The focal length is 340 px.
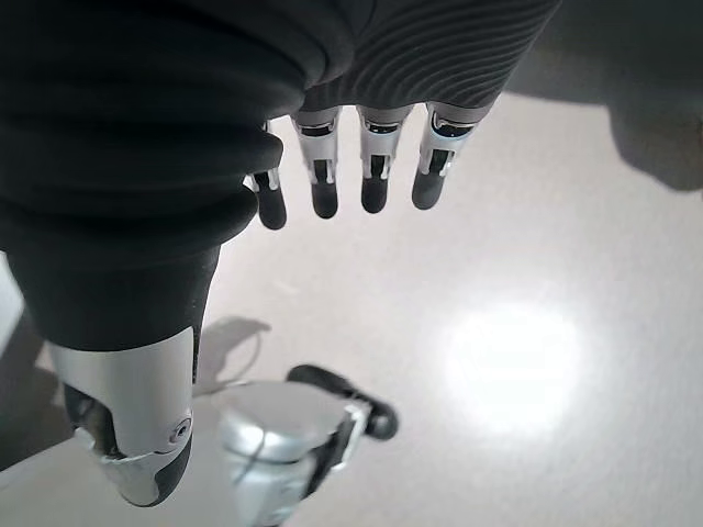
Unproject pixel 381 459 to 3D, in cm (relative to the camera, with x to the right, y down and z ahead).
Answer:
(5.3, 31.4, 55.6)

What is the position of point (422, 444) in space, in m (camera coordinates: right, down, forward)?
(0.120, 0.288, 0.553)

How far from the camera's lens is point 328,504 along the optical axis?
549 millimetres

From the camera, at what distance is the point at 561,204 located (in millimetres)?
623

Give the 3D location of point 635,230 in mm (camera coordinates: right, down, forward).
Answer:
(509, -70, 597)

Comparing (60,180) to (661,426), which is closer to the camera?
(60,180)

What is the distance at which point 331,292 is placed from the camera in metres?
0.63

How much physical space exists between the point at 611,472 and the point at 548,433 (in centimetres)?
10.1

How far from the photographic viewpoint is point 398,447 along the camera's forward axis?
0.56 meters

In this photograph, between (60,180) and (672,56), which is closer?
(60,180)

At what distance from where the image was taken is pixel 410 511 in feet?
1.75

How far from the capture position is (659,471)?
50.6cm

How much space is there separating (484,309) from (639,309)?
25.1 centimetres

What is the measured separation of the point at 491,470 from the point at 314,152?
1.958 ft

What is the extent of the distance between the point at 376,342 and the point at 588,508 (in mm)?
400

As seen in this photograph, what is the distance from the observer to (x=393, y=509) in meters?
0.54

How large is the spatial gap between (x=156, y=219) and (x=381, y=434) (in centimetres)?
58.2

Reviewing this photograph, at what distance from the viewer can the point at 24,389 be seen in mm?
570

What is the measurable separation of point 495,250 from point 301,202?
1.268ft

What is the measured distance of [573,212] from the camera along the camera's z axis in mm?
617
